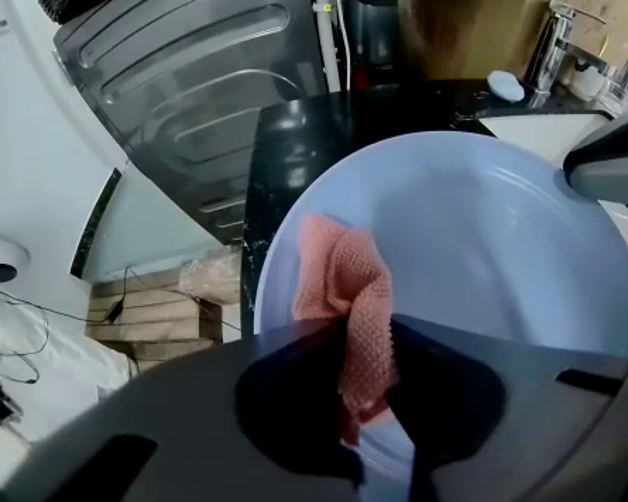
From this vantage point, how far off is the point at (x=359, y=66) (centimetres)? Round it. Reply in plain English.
The point at (x=359, y=66) is at a depth of 60 centimeters.

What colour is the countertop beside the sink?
Black

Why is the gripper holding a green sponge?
It isn't a green sponge; the gripper is holding a pink, textured cloth.

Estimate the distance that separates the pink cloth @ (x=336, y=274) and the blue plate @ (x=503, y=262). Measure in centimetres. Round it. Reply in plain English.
The 3D distance between the pink cloth @ (x=336, y=274) and the blue plate @ (x=503, y=262) comes to 14 centimeters.

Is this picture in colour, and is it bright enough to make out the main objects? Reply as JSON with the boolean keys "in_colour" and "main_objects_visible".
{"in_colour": true, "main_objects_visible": true}

